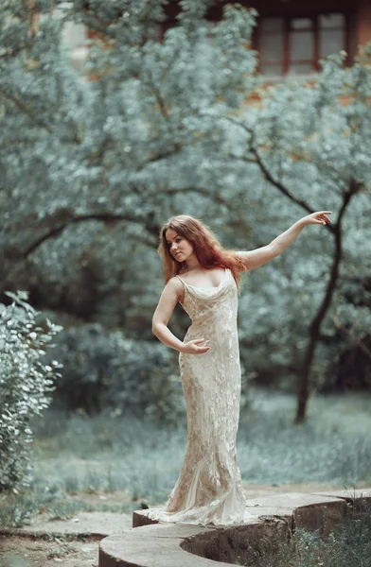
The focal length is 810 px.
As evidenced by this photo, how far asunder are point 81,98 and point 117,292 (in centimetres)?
688

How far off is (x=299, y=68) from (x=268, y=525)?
15.2m

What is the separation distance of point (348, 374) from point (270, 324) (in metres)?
2.73

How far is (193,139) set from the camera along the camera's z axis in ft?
35.6

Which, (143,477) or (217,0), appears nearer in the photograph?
(143,477)

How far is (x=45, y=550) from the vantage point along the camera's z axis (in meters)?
5.56

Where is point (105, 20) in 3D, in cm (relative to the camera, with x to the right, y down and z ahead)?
(-101, -334, 1021)

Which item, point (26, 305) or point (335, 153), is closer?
point (26, 305)

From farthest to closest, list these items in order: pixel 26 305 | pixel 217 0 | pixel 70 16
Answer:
pixel 217 0, pixel 70 16, pixel 26 305

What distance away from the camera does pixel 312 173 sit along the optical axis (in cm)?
1077

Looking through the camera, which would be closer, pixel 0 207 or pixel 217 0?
pixel 0 207

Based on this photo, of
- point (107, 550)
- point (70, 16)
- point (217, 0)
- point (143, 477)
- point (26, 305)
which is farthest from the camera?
point (217, 0)

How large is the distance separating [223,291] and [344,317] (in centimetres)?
790

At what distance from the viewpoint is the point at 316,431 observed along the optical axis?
36.4 feet

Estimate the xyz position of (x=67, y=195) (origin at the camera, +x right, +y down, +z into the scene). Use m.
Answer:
(-1.56, -1.18, 10.70)

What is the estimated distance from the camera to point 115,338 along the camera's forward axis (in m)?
13.2

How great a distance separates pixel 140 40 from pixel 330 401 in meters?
8.26

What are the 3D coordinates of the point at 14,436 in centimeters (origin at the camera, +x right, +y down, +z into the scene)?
(-128, 114, 602)

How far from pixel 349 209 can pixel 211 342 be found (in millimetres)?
7096

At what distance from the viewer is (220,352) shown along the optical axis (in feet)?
16.0

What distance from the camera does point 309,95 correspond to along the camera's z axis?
10.3 meters

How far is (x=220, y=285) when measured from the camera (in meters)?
4.94

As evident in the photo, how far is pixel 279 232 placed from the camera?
38.6 feet
